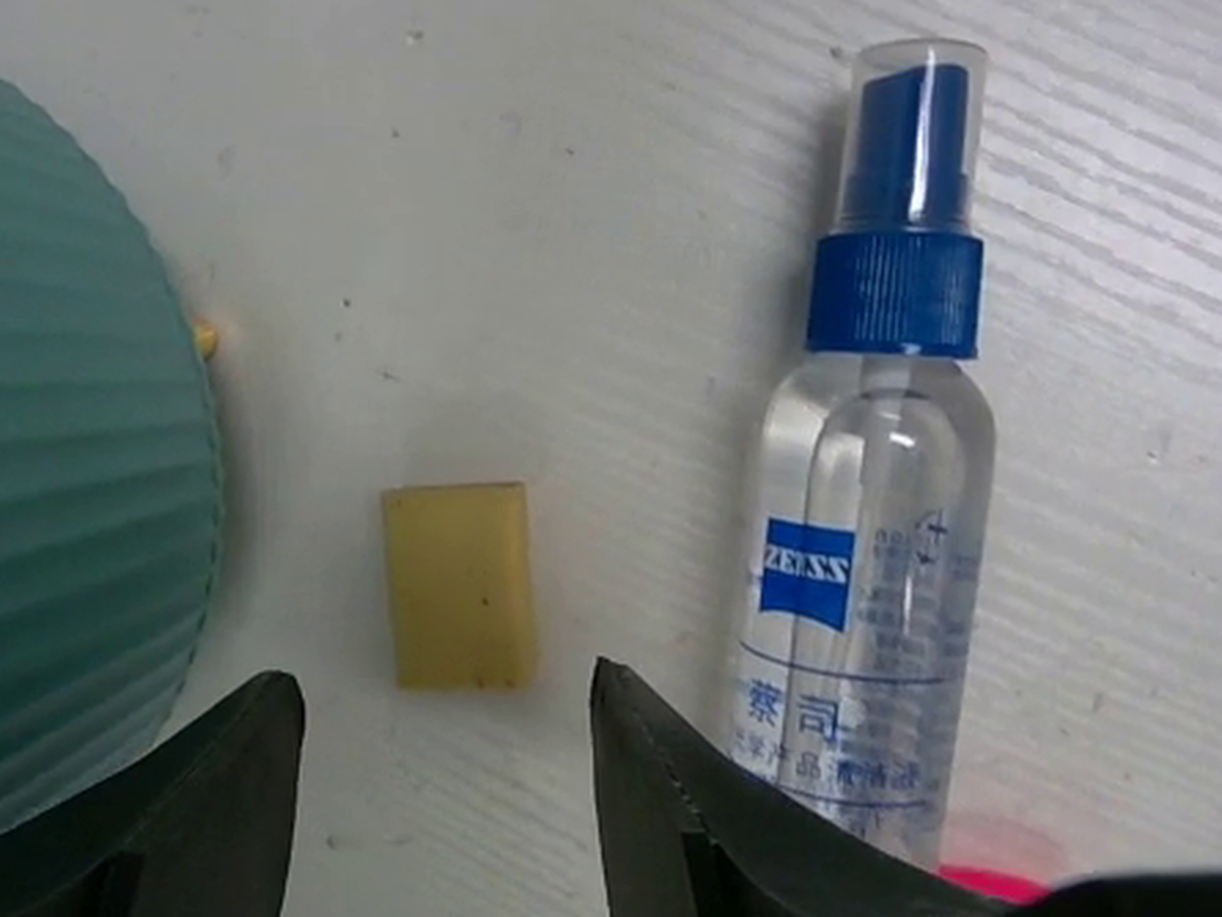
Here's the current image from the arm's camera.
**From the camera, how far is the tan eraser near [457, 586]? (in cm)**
17.2 cm

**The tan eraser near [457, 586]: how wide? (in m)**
0.023 m

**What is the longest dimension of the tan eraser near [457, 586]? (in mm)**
34 mm

